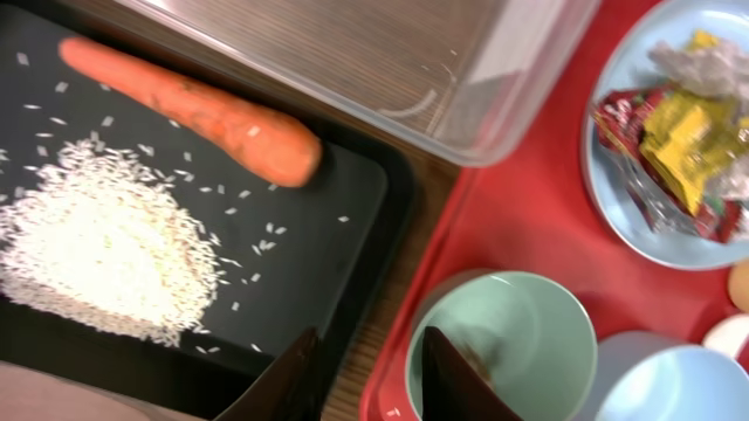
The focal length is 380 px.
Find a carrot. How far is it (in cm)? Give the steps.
Pixel: (269, 142)
Edge pixels: (63, 40), (315, 166)
Apparent span = √((315 - 63)² + (166 - 40)²) = 282 px
Physical span ≈ 15.0 cm
Distance from the camera = focal length · physical span / apparent span = 380 · 15.0 / 282 = 20.2 cm
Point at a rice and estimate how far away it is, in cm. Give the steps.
Pixel: (129, 282)
Edge pixels: (84, 323), (137, 163)
Apparent span = √((137 - 84)² + (323 - 163)²) = 169 px
Physical span ≈ 10.8 cm
Distance from the camera = focal length · physical span / apparent span = 380 · 10.8 / 169 = 24.3 cm
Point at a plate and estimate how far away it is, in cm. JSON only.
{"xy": [685, 252], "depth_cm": 26.9}
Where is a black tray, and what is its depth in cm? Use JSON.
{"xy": [323, 268], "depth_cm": 25.1}
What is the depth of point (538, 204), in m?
0.262
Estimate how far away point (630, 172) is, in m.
0.230
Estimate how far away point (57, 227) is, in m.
0.227
